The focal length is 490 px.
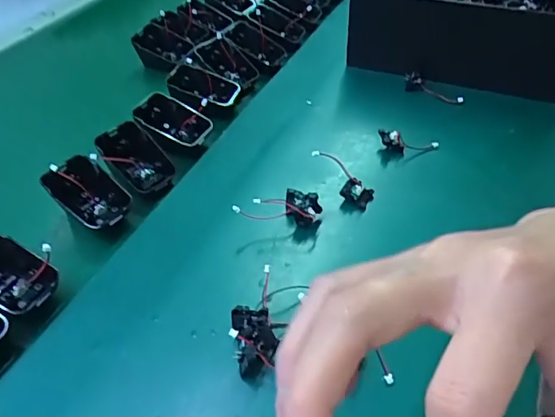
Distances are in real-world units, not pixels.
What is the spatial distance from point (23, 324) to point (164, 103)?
244 millimetres

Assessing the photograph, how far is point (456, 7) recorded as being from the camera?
1.548 feet

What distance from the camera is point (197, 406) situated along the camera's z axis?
0.286m

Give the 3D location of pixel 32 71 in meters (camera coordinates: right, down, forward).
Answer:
(-0.309, -0.173, 0.612)

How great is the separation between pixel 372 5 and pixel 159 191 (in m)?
0.295

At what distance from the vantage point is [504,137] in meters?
0.449

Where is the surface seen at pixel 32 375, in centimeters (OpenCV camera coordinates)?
(-16.2, 11.0, 32.0)

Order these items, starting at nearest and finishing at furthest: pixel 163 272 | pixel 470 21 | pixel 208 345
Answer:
pixel 208 345 → pixel 163 272 → pixel 470 21

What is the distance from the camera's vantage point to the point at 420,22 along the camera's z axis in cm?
49.7

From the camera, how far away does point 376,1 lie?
1.648 ft

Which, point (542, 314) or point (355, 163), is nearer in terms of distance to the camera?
point (542, 314)

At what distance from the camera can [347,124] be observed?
487 millimetres

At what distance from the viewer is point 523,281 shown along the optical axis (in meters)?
0.141

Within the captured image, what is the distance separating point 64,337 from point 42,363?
0.021m

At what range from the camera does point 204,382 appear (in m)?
0.296

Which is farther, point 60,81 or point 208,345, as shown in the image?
point 60,81

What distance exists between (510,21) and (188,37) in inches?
14.89

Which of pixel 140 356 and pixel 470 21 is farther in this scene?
pixel 470 21

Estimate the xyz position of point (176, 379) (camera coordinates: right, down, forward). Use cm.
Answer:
(-6.3, 10.6, 29.9)

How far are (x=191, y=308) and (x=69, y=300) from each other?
0.096 metres

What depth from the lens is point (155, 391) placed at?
11.65 inches

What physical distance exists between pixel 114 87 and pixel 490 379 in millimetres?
556

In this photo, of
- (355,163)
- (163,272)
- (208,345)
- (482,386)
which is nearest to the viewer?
(482,386)
